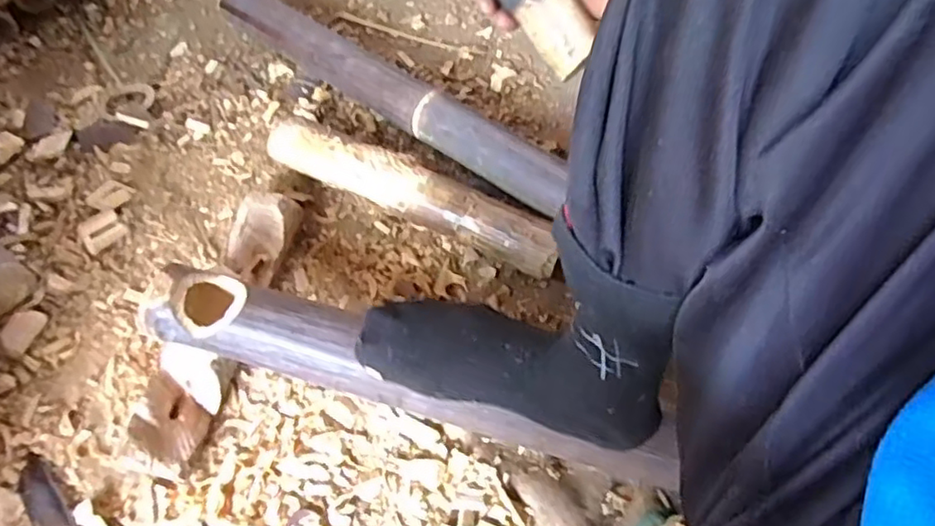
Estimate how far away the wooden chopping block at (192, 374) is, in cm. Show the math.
Edges: (276, 192), (154, 464)
Physical size: about 30.4 cm
Size in the image = sqrt((276 - 154)^2 + (464 - 192)^2) = 298 px
Focal length: about 660 px
Depth = focal length * physical size / size in the image = 660 * 30.4 / 298 = 67.3 cm
